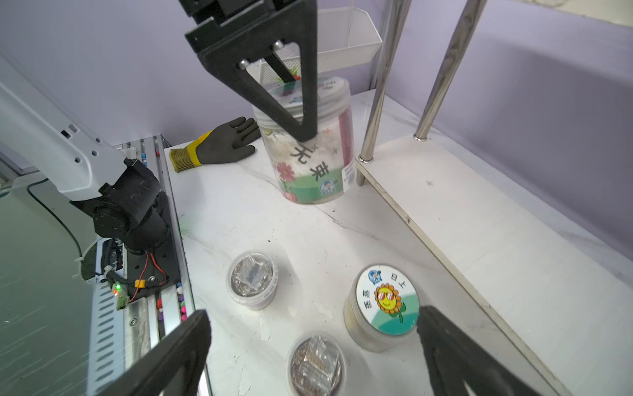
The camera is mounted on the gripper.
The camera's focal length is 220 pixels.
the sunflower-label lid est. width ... 7.5 cm
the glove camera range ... 54.0 cm
